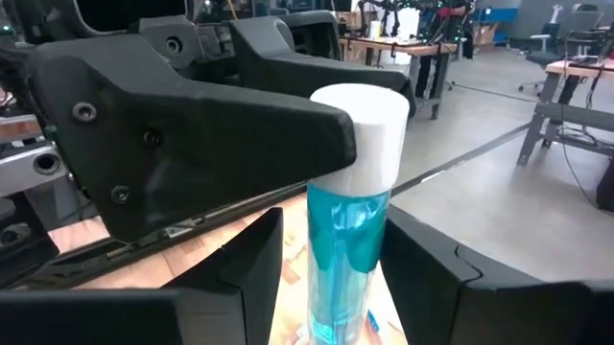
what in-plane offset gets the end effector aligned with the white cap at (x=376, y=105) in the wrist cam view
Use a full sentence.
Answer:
Aiming the tool tip at the white cap at (x=376, y=105) without moving forward requires 0.2in to the right and 1.8in up.
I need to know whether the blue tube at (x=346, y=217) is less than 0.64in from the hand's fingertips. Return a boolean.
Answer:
false
